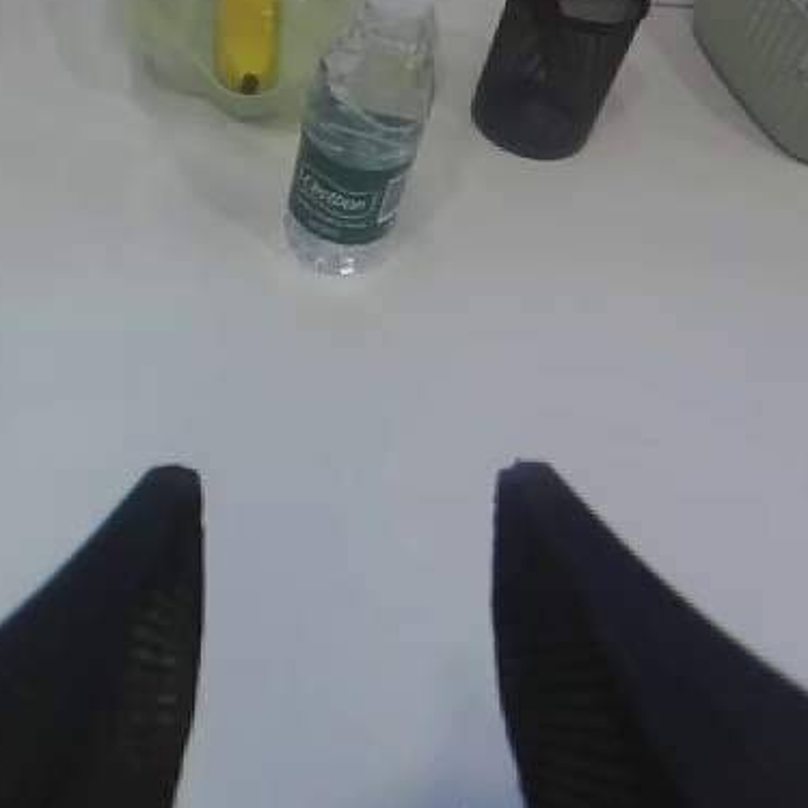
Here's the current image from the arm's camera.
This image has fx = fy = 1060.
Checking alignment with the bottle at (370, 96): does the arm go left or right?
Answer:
right
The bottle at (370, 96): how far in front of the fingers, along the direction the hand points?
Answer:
0.389m
